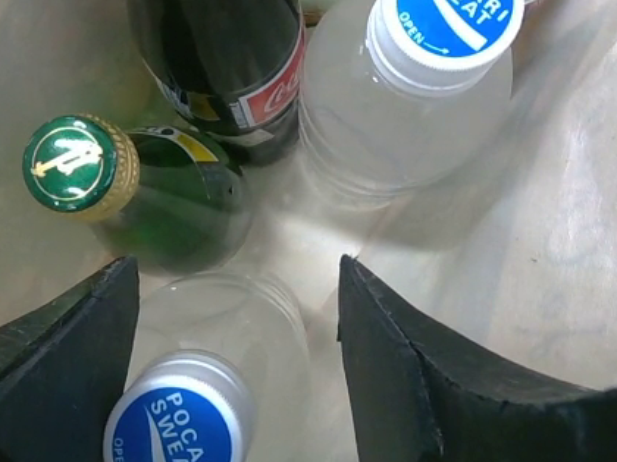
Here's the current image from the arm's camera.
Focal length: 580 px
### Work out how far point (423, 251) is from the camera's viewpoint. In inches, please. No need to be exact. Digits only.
11

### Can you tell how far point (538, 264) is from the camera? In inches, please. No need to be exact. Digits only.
6

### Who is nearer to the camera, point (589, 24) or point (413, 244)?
point (589, 24)

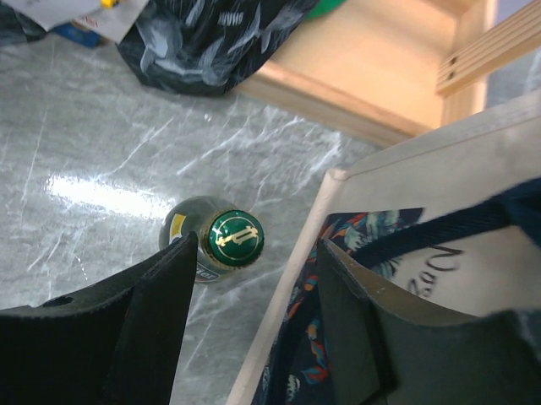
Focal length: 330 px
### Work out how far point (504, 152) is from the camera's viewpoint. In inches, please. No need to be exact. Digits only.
7

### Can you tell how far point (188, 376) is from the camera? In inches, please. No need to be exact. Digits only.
12

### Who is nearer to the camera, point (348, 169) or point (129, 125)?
point (129, 125)

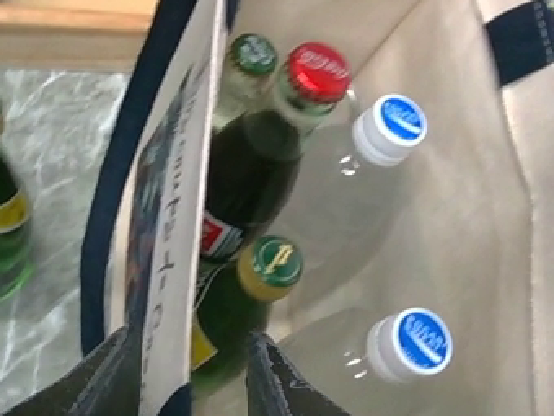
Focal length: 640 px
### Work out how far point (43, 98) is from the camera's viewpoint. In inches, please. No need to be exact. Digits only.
19

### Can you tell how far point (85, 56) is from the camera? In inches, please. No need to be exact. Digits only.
20

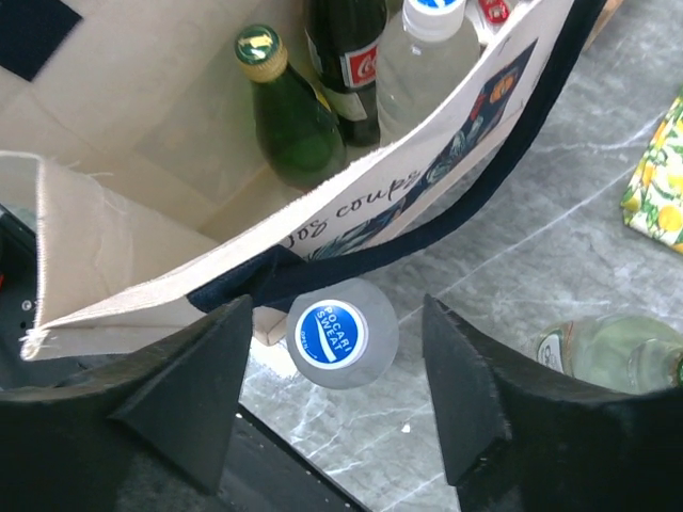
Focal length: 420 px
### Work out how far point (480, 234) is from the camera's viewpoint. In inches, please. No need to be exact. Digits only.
15

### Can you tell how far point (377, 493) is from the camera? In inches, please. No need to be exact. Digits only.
14

